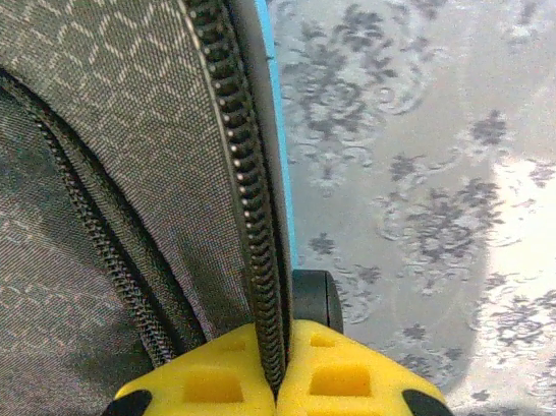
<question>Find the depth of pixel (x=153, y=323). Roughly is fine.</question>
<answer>~5 in.</answer>
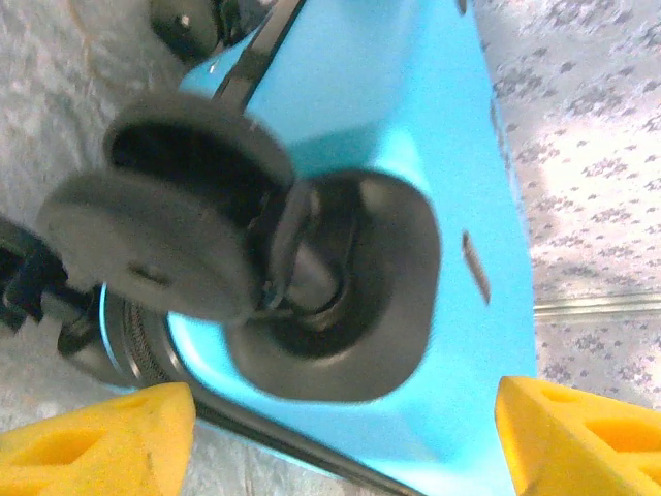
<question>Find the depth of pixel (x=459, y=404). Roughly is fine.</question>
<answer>~7 in.</answer>
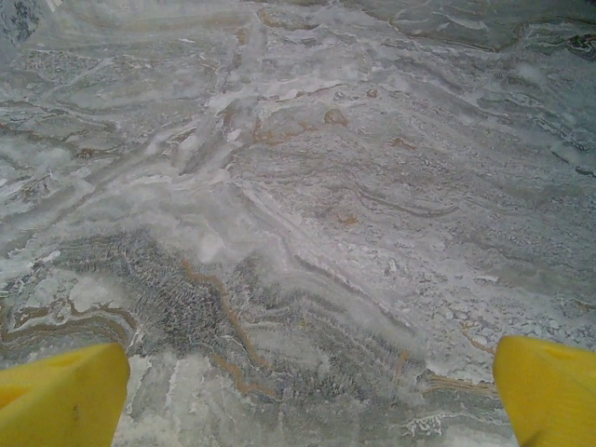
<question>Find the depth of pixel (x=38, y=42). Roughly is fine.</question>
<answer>~11 in.</answer>
